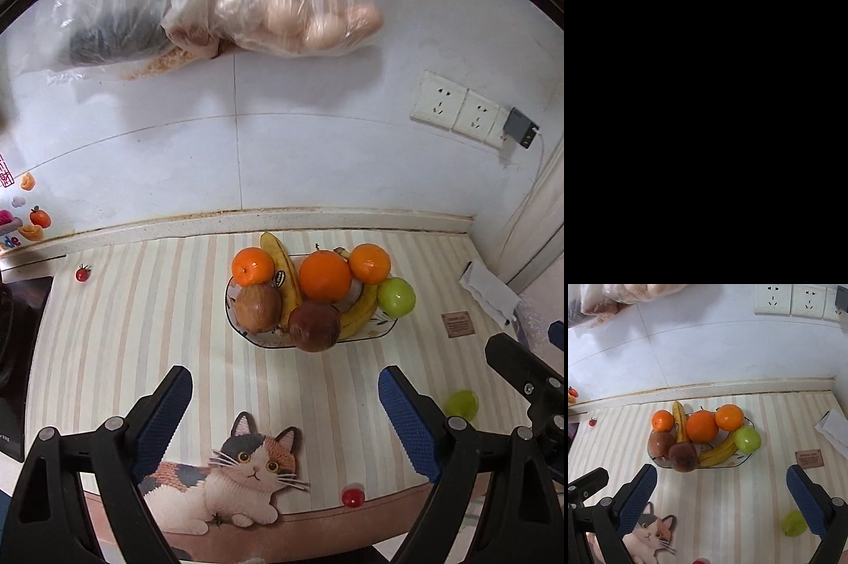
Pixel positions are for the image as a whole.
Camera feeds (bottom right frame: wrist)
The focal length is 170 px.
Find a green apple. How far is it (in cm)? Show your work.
Location: (747, 439)
Edge pixels: (741, 427), (753, 452)
Span in pixels = sqrt((753 - 741)**2 + (452 - 427)**2) = 28 px
Physical span ~ 5.9 cm
Depth = focal length * physical span / span in pixels = 170 * 5.9 / 28 = 35.8 cm
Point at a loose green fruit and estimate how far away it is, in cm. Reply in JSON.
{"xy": [793, 523], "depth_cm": 26.0}
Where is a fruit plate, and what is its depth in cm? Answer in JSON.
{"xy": [741, 461], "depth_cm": 37.7}
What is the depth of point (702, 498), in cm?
34.7
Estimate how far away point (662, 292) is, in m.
0.23
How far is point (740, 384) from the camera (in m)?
0.50
